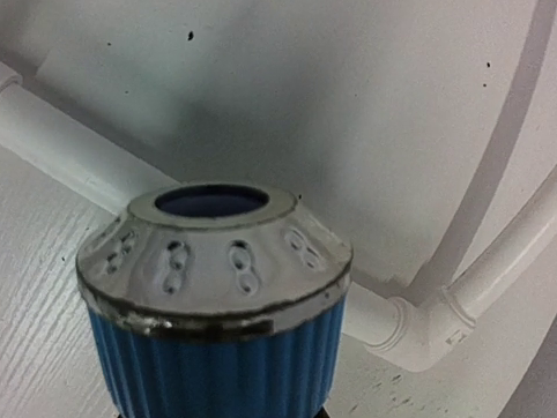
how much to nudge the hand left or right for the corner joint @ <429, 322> Right by 10 cm.
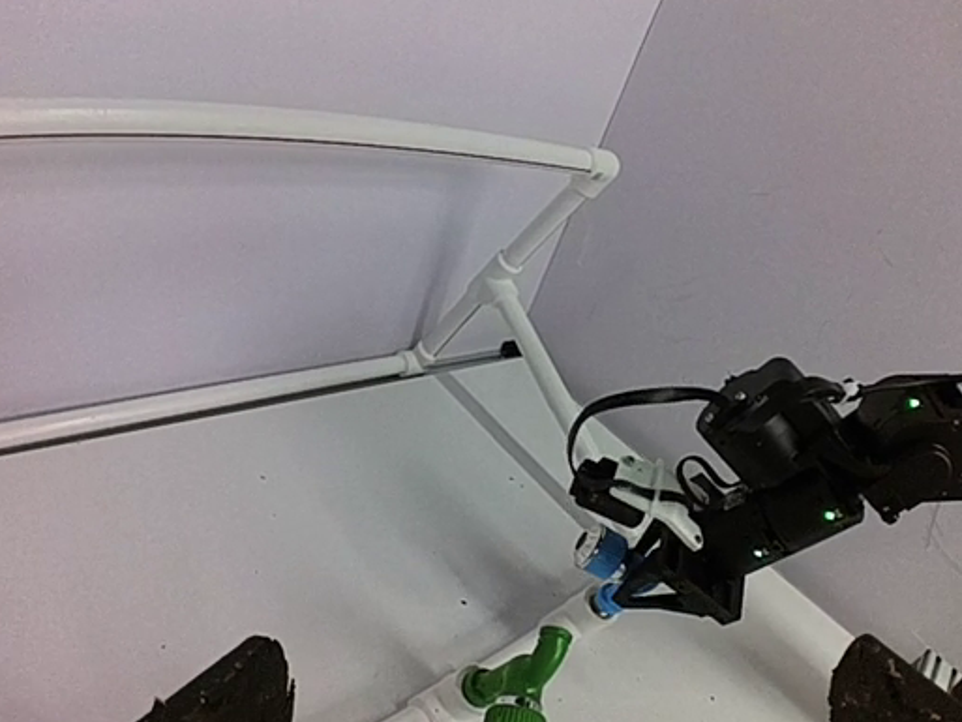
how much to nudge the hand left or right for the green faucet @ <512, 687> Left by 3 cm.
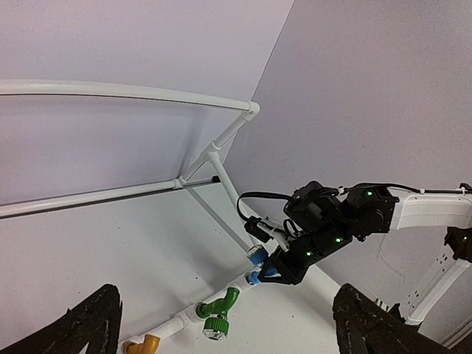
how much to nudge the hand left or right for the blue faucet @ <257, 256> Right by 5 cm.
